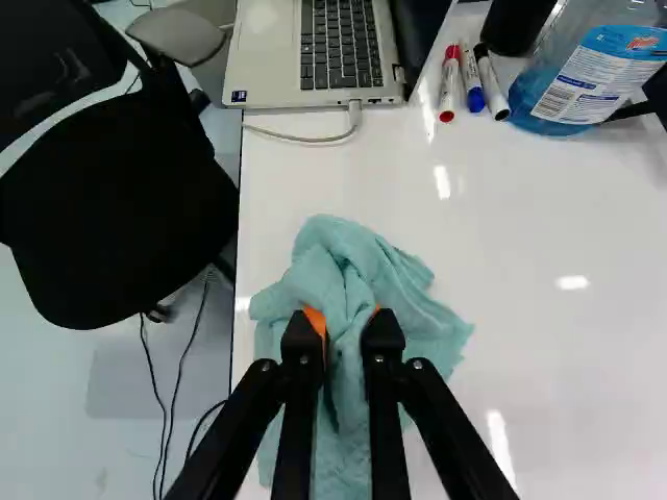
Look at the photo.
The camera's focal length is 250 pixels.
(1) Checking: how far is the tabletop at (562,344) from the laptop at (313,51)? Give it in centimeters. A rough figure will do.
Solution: 43 centimeters
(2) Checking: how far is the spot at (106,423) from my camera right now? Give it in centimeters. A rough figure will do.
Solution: 89 centimeters
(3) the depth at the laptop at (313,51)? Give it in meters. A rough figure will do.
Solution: 0.32 meters
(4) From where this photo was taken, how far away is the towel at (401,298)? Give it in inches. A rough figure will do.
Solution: 6 inches
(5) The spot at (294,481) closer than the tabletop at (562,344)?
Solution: Yes
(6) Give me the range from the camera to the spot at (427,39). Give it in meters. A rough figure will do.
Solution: 0.25 meters
